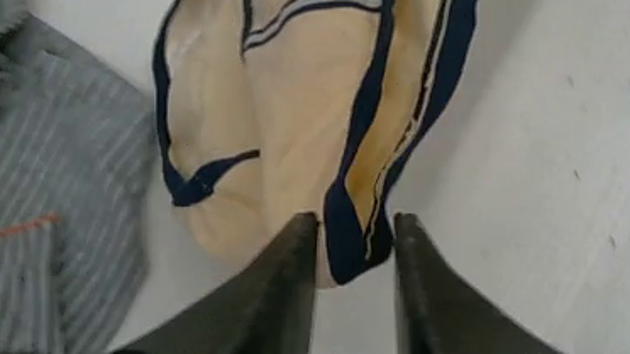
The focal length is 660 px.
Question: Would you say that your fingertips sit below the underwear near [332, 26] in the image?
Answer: yes

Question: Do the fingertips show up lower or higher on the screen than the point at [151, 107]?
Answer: lower

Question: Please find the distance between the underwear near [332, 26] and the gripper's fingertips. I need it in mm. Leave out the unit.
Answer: 62

